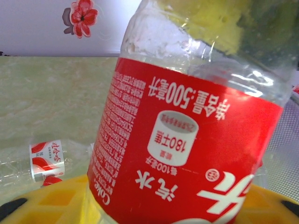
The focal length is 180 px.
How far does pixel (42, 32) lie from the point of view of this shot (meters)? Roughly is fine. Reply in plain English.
From where the picture was taken, pixel (42, 32) is about 0.47 m away.

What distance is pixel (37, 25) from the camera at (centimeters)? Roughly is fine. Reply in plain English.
Seen from the camera, pixel (37, 25) lies at a depth of 45 cm.

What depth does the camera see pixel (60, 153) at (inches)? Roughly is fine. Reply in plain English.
Pixel (60, 153) appears at a camera distance of 12 in.

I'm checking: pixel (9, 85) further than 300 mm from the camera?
Yes

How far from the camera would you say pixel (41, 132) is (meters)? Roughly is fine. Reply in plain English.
In this image, the depth of pixel (41, 132) is roughly 0.38 m.

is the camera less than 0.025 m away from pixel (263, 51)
No

